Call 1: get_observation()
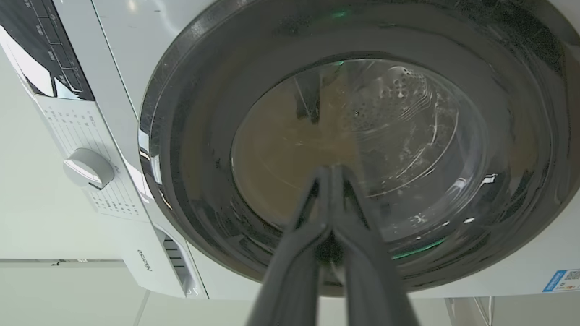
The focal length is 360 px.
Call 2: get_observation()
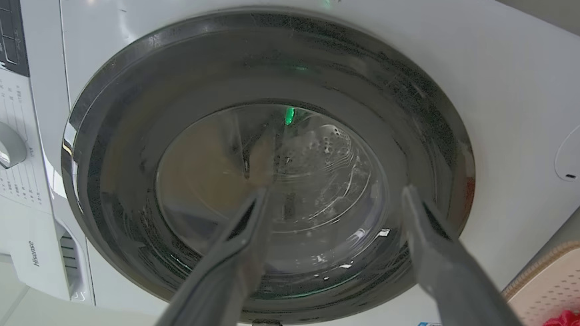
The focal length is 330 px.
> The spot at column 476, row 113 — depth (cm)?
Around 38.1cm.
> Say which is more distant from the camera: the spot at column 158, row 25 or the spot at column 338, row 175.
The spot at column 338, row 175.
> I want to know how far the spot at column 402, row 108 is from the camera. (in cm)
Around 33.3cm.
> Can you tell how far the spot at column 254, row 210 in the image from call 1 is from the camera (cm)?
Around 49.4cm.
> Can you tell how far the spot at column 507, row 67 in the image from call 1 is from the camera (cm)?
Around 30.4cm.
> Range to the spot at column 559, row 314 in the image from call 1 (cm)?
Around 74.4cm.
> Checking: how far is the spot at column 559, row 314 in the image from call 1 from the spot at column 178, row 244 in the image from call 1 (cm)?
Around 82.6cm.
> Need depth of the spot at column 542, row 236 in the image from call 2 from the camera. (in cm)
Around 48.3cm.
